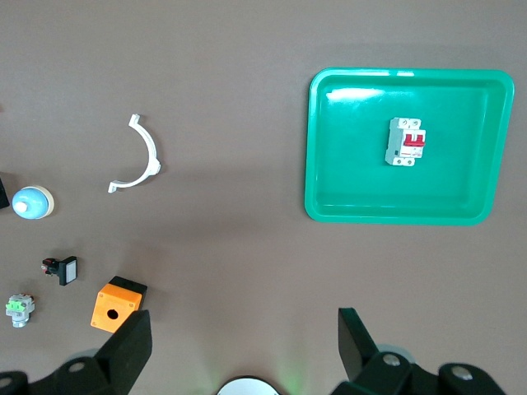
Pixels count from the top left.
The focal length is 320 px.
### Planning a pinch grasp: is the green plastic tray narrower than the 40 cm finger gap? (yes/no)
Yes

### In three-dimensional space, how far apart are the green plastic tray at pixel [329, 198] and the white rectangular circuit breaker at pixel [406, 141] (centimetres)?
About 16.5 cm

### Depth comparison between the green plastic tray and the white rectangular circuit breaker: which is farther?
The green plastic tray

